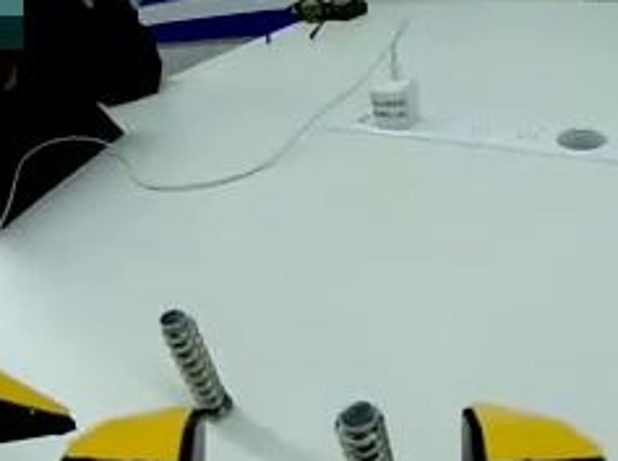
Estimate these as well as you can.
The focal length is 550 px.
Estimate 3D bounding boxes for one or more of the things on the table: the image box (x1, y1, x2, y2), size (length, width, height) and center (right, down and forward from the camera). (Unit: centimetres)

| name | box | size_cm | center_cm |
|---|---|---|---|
| metal spring | [159, 310, 235, 419] | [1.5, 0.6, 5.7] | [-4.7, 6.3, 23.2] |

